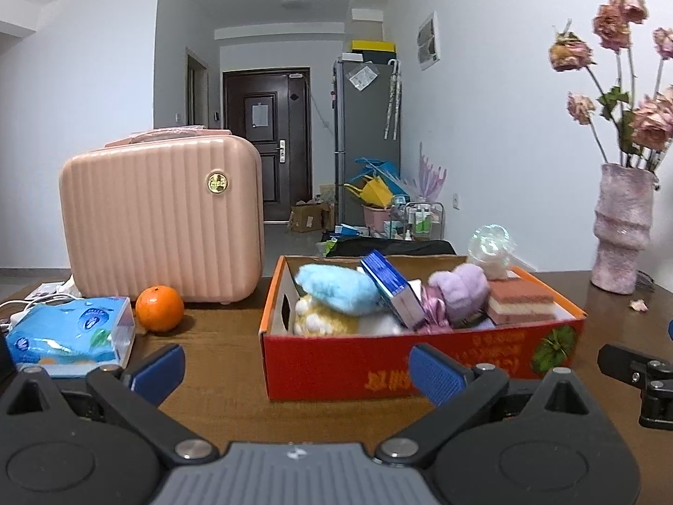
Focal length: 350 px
(1) If the pink case at (173, 213) were slid sideways to the farther side edge of the photo, which edge would it reach, left or right?
Solution: right
(2) In a left-right flipped copy of this picture, which side would the blue tissue pack at (70, 339) be on relative to the light blue plush at (346, 290), left or right?
Solution: right
(3) If the light blue plush at (346, 290) stays put and the purple plush at (463, 287) is nudged so they separate, which way is the purple plush at (463, 287) nudged, right or left, as the camera sees it?
Solution: right
